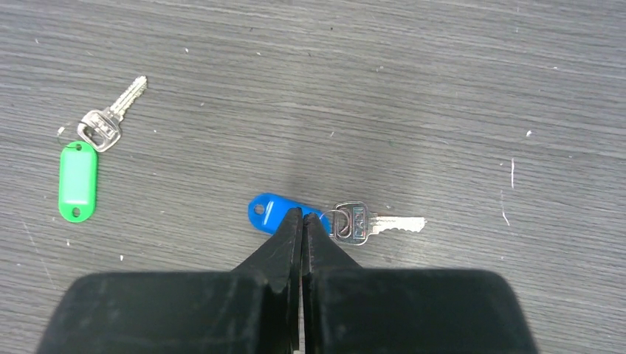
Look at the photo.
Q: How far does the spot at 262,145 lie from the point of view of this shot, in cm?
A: Approximately 18.8 cm.
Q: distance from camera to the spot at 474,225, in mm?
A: Depth: 181 mm.
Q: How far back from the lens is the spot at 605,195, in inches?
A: I'd say 7.0 in.
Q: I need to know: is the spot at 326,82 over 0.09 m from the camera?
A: yep
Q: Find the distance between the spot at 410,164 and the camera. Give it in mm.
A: Its depth is about 184 mm.
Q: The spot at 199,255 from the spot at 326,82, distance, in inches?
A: roughly 5.0 in
